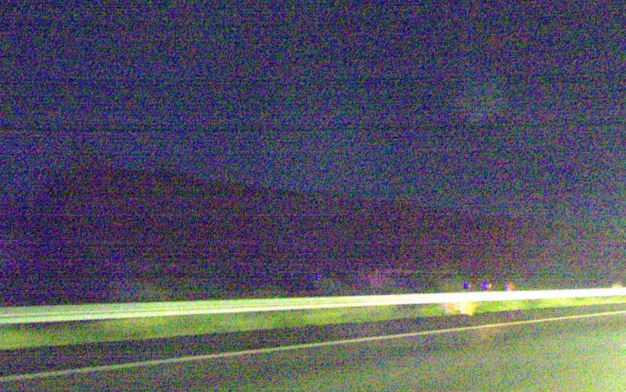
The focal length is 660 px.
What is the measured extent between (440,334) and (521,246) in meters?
28.3

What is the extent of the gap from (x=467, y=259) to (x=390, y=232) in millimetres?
7094

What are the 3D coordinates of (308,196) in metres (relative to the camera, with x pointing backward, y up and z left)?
(-27.69, -0.03, 0.25)

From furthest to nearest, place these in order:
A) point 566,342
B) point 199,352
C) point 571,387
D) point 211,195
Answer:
point 211,195 → point 566,342 → point 199,352 → point 571,387

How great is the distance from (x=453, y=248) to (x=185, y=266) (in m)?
18.3

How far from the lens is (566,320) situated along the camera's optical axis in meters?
20.8

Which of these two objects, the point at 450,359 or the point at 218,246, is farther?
the point at 218,246

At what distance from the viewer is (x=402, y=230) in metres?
32.8

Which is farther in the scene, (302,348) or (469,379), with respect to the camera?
(302,348)

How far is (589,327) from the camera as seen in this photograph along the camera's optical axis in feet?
60.7

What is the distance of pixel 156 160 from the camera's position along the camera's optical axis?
49.0 m

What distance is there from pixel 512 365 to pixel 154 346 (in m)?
6.09

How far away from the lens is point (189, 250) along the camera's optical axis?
22.5m

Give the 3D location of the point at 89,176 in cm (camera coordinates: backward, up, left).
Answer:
(-1984, 64, 697)

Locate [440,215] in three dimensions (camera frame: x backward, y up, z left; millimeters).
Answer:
(-35482, -1026, -6397)

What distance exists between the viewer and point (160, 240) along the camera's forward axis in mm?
21591

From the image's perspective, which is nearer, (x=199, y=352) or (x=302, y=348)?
(x=199, y=352)

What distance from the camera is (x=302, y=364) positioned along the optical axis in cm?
1010

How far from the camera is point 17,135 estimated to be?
19070 mm

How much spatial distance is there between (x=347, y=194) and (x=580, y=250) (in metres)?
25.9

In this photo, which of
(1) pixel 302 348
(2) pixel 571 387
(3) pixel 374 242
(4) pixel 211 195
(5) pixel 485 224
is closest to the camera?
(2) pixel 571 387

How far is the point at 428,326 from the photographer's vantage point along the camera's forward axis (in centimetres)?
1755

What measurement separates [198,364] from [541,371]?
16.7 ft
